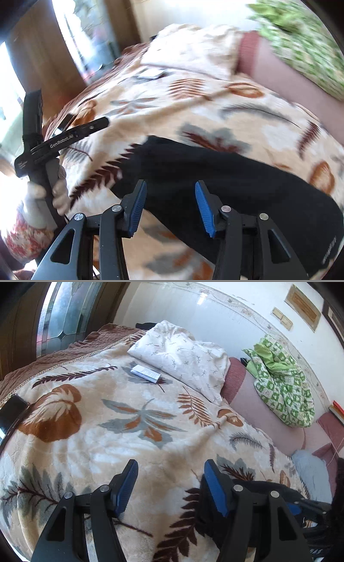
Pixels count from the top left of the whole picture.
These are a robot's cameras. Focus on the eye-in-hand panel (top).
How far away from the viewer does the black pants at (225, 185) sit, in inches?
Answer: Approximately 7.5 inches.
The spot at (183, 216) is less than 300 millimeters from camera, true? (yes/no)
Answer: yes
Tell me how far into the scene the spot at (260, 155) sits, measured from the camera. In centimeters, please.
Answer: 22.9 centimeters or so.
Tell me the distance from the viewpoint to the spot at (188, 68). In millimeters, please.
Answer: Depth: 426 millimeters.
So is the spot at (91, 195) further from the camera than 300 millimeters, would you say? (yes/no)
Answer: no
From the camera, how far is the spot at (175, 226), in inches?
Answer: Somewhere near 6.9 inches.
